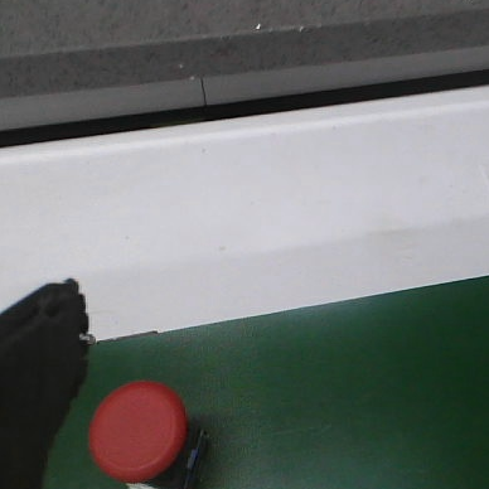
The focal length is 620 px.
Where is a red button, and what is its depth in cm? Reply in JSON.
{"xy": [138, 431], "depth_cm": 23.7}
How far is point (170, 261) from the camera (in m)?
0.435
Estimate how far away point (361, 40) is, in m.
0.456
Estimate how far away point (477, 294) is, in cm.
35.4
